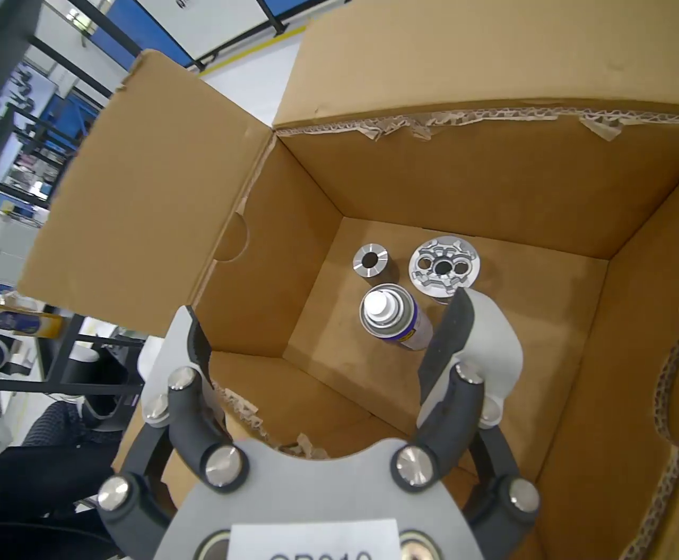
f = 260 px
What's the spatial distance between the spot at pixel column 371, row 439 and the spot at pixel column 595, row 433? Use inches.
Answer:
About 6 inches
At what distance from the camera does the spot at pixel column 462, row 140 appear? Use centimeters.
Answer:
About 16 centimeters
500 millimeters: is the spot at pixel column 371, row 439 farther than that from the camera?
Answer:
No
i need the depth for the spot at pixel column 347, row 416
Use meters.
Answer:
About 0.25 meters
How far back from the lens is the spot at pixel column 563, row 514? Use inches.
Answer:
About 6 inches
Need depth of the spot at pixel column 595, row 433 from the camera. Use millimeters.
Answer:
About 140 millimeters
